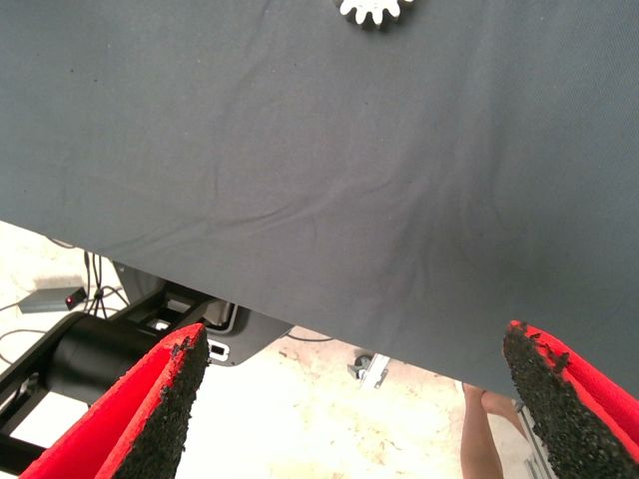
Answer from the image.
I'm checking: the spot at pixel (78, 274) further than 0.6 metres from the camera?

Yes

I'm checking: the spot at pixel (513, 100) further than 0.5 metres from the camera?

No

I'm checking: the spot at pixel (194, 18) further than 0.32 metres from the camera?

No

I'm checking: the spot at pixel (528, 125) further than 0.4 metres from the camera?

No

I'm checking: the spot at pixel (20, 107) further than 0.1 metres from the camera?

Yes

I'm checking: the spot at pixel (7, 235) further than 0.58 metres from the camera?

Yes

